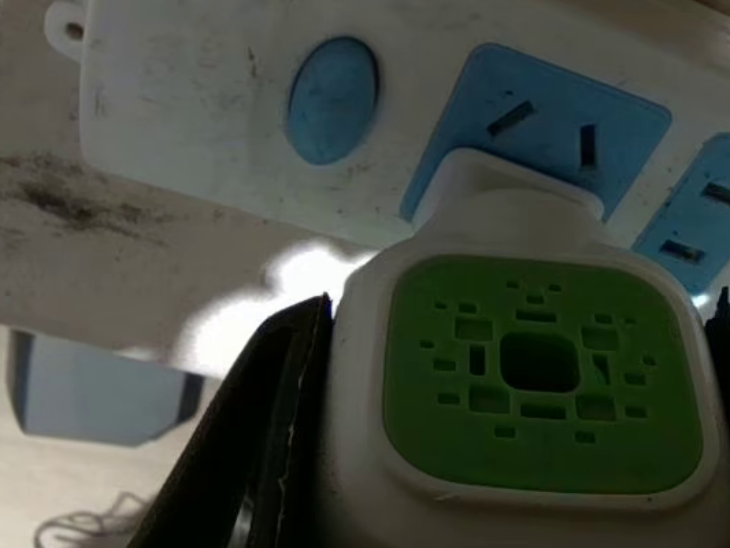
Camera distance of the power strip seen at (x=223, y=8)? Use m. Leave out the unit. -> 0.130
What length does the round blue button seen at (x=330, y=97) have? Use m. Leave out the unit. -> 0.021
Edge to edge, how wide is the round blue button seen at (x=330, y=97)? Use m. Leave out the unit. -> 0.014
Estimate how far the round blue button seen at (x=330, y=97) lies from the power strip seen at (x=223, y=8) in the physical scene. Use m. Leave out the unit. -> 0.020
